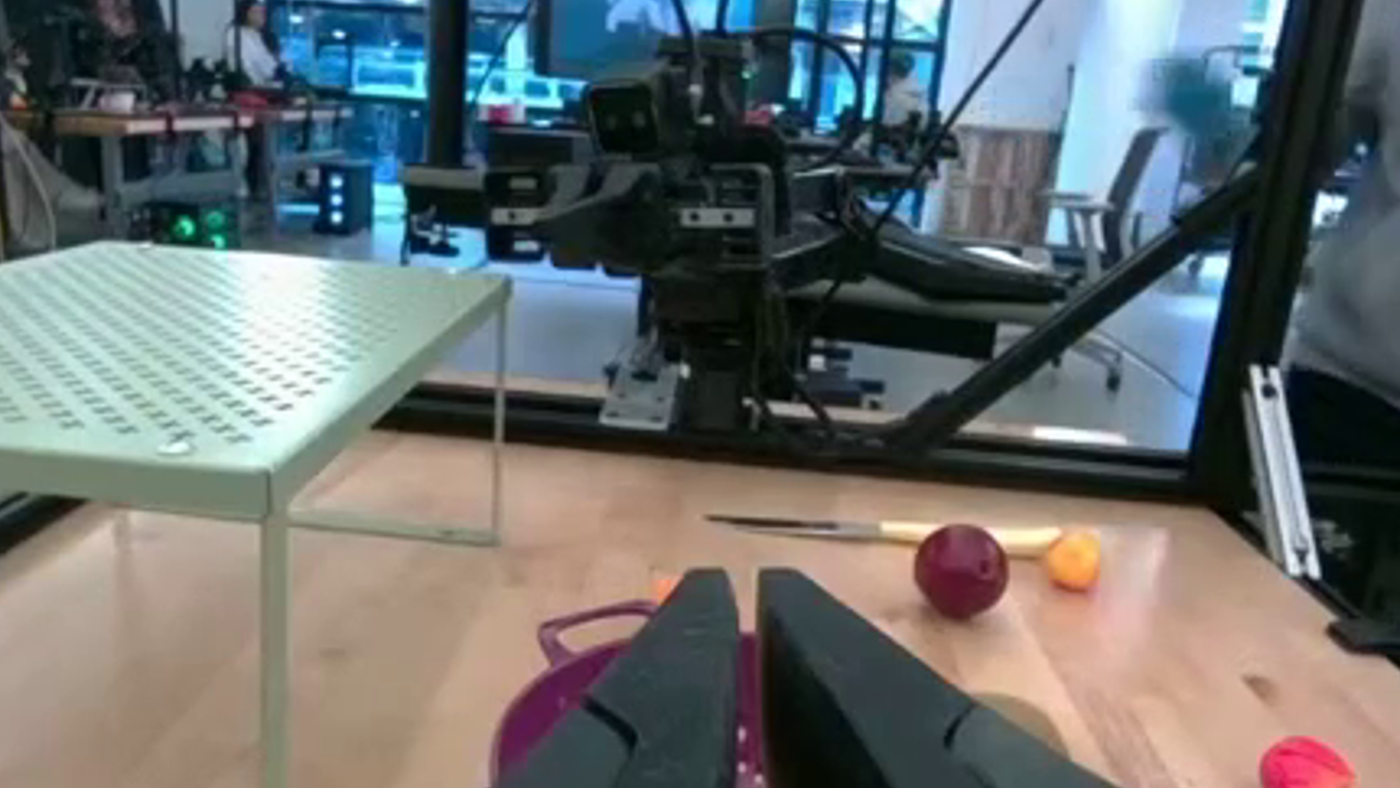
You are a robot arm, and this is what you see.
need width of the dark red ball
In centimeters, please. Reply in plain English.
About 4.7 centimeters, judging by the image.
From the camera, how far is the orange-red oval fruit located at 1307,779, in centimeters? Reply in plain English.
That's 40.6 centimeters.
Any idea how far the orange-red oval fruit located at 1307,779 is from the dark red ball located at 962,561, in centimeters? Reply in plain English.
I get 17.9 centimeters.
